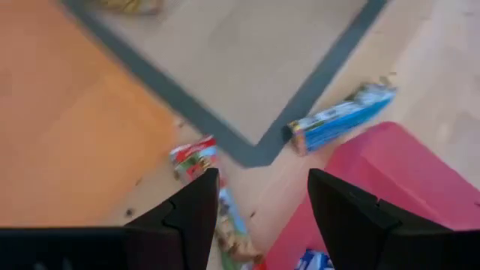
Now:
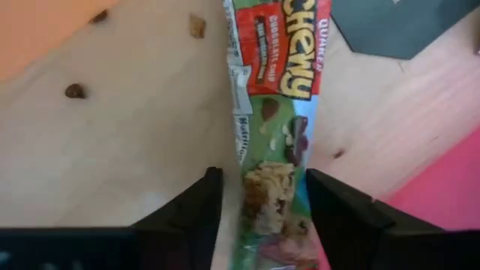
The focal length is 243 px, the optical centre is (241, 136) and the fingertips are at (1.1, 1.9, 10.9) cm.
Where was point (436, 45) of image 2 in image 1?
[280, 156]
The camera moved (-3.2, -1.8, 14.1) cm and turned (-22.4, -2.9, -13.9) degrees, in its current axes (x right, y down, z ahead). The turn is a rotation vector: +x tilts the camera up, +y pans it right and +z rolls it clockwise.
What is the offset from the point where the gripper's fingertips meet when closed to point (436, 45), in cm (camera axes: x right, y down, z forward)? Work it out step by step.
Same point in image 1: (280, 156)
Lens distortion: small
Without the rotation = (280, 156) rotated by (22.4, 2.9, 13.9) degrees = (300, 70)
Disparity in x = 300 − 436 = -136 px
Pixels from centre = 300 − 241 = 59 px
Depth = (focal length × move right − pixels from centre × move ahead) / disparity = (243 × (-3.2) − 59 × 14.1) / (-136) = (-777.6 − 831.9) / (-136) = -1609.5 / (-136) = 11.8 cm
Right of the camera ≈ 9.6 cm
Down from the camera ≈ -4.5 cm
From the fingertips = (right, down, depth) − fingertips = (9.6, -4.5, 11.8) − (1.1, 1.9, 10.9) = (8.5, -6.4, 0.9) cm
If I closed now, would that point be between the fingertips? no
